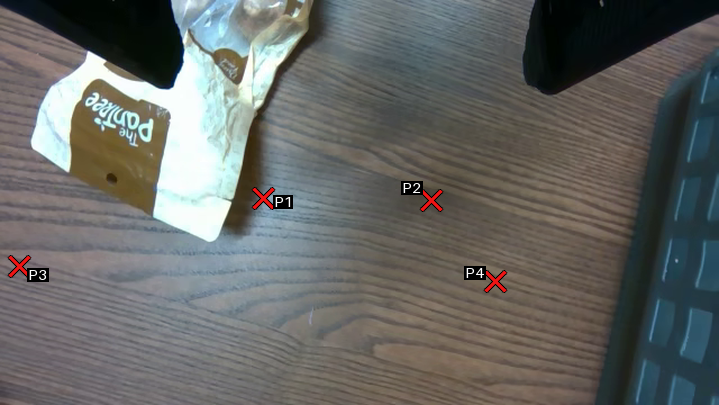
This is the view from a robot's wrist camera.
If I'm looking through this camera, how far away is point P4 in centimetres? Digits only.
25.7

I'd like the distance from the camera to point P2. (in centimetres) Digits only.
25.7

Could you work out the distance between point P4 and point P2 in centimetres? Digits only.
7.3

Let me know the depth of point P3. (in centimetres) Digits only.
24.5

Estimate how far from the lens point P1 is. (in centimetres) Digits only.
25.3

